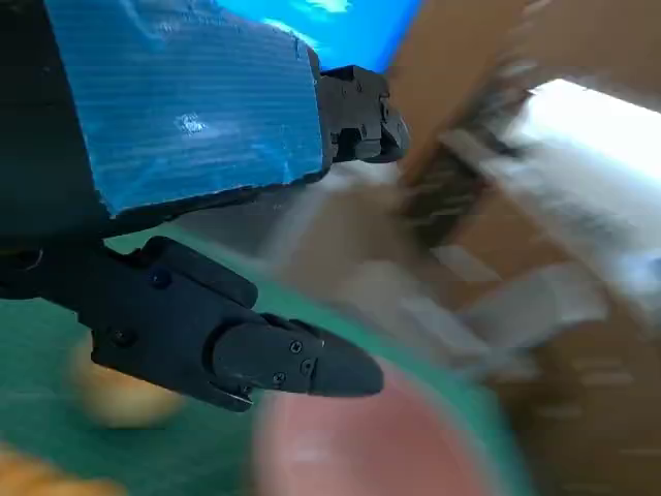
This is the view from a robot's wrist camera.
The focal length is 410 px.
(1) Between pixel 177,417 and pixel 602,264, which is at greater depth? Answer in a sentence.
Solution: That would be pixel 602,264.
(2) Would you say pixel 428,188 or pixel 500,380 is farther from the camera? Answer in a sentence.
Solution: That's pixel 428,188.
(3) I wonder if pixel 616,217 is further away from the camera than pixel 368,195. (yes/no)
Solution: no
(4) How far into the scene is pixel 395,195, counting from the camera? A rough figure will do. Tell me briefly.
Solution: Maybe 13 feet.
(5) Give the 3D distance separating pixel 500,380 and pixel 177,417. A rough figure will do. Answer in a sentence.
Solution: It comes to 6 feet.
